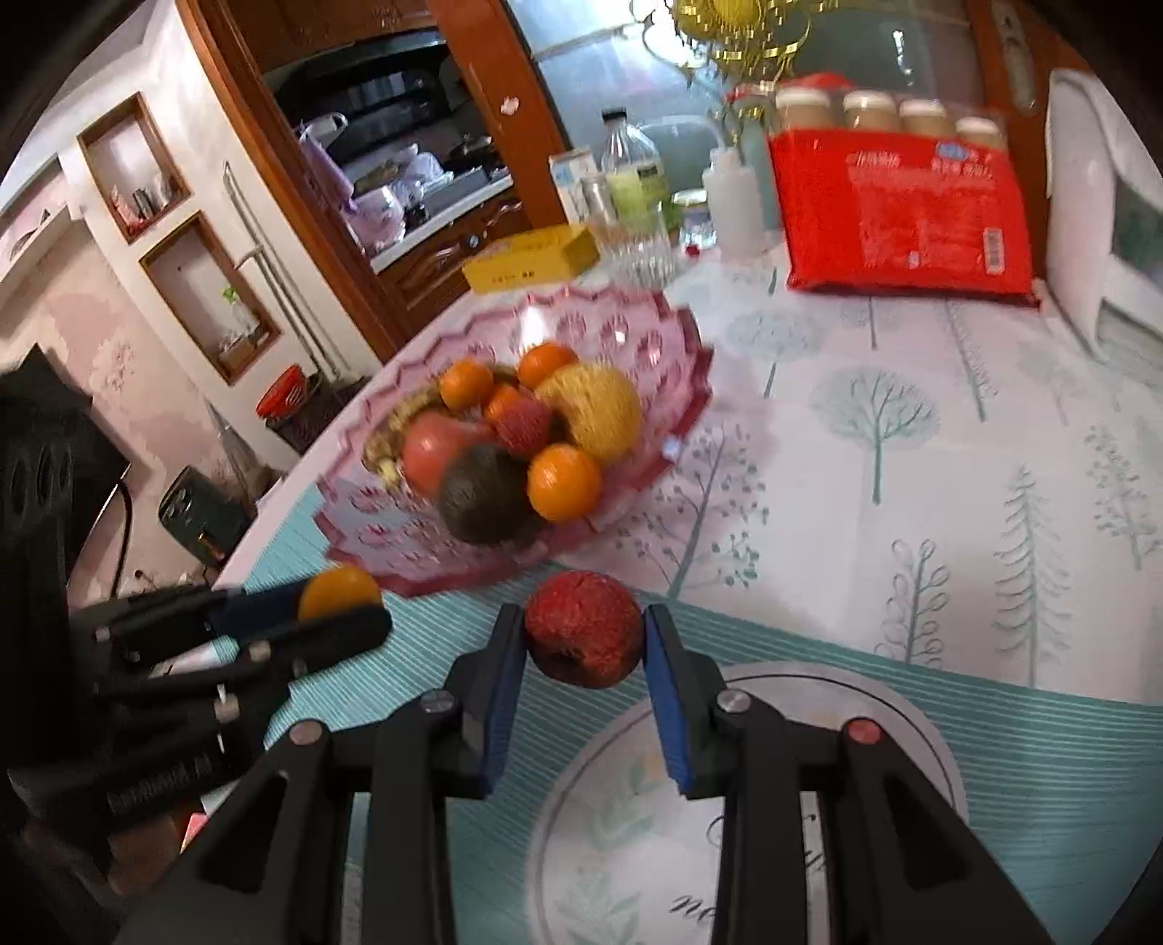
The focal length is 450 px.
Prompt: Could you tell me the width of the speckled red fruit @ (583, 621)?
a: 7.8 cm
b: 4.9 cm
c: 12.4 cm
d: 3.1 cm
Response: d

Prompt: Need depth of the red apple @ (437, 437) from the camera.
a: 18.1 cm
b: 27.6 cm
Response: b

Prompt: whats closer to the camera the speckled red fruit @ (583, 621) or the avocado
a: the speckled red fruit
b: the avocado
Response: a

